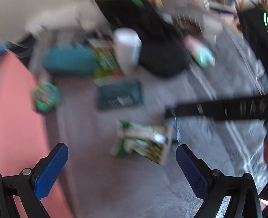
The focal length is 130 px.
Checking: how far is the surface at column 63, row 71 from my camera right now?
Roughly 23.5 cm.
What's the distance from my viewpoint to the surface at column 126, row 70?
25.1 cm or so.
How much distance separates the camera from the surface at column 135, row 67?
Its depth is about 25.4 cm.
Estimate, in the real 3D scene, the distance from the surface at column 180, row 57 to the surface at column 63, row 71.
It comes to 23.9 cm.
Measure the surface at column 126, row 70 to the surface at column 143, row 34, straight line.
I get 9.7 cm.
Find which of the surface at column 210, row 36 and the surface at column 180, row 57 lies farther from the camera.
The surface at column 210, row 36.
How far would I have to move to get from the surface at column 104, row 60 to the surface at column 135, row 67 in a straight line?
6.4 cm or so.
